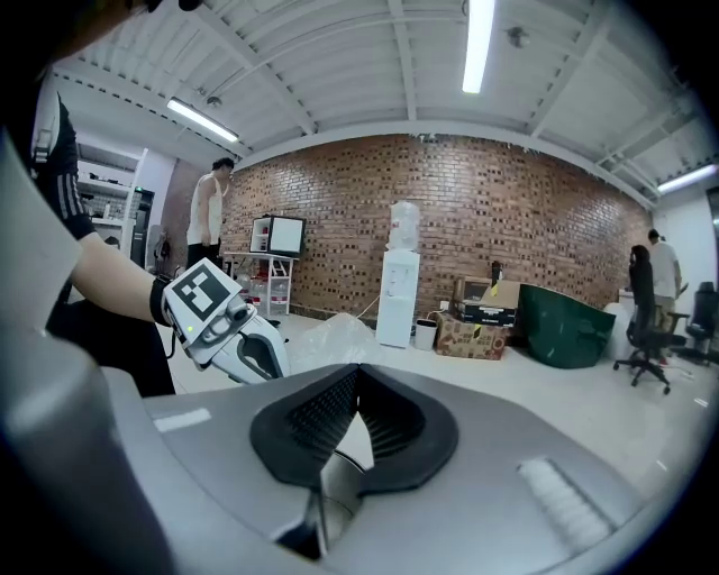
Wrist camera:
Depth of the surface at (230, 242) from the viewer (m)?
2.55 meters.
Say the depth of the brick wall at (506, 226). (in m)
1.46 meters.
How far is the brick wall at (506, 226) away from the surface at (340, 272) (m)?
1.97 meters.
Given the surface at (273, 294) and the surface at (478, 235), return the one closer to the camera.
The surface at (478, 235).
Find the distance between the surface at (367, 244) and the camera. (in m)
1.89 meters.
